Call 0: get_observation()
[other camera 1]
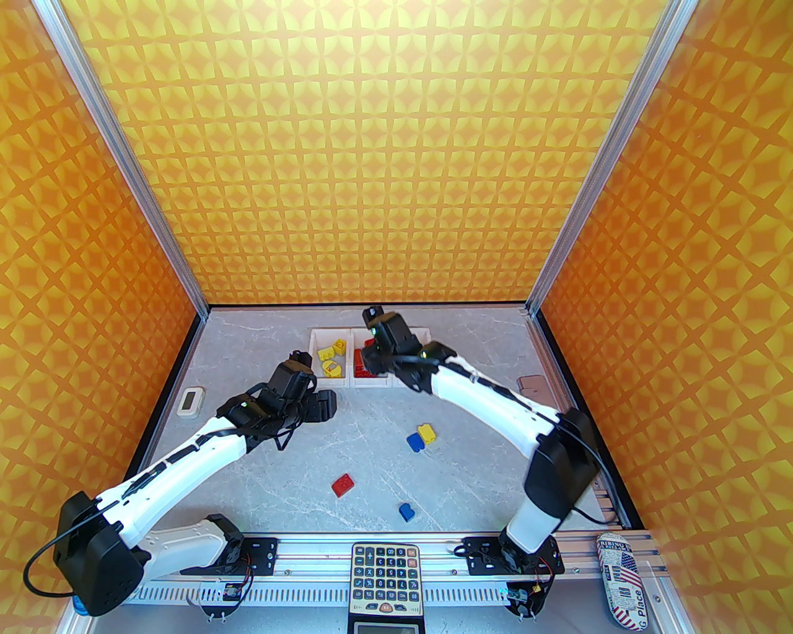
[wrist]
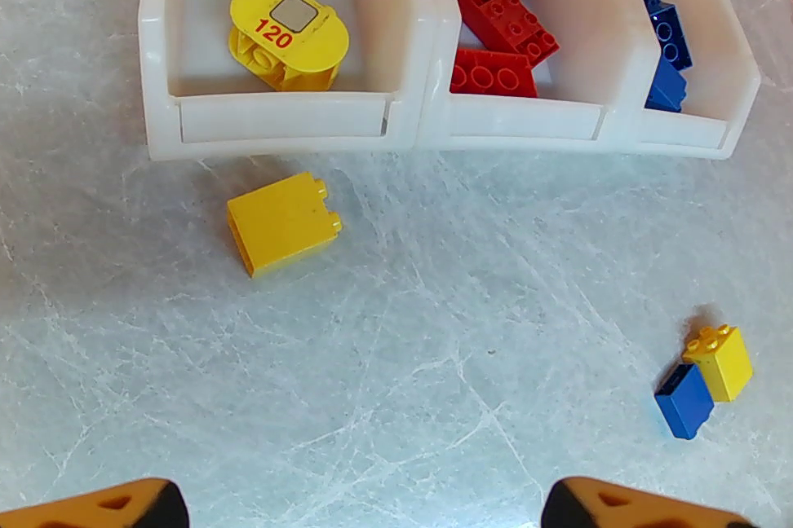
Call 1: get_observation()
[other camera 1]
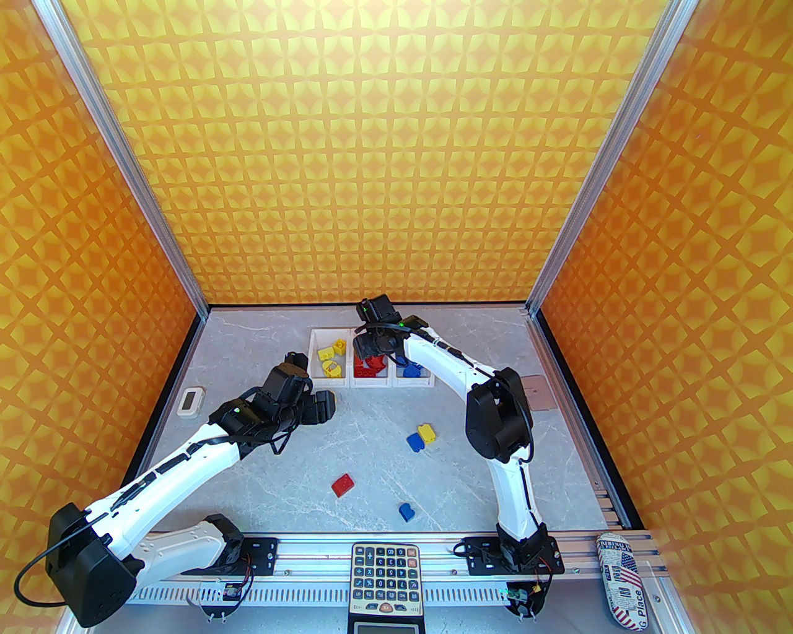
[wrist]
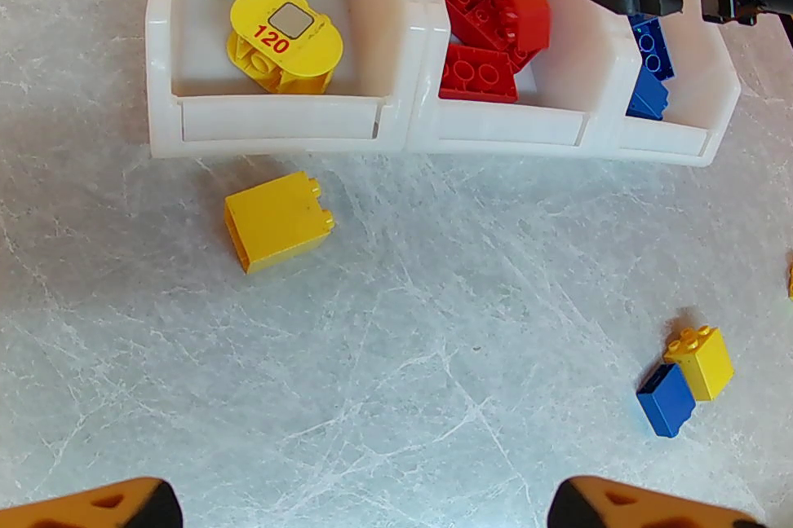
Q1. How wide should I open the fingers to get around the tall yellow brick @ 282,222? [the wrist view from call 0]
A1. Probably around 4.2 cm.

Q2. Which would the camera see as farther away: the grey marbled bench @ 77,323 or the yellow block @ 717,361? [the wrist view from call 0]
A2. That would be the yellow block.

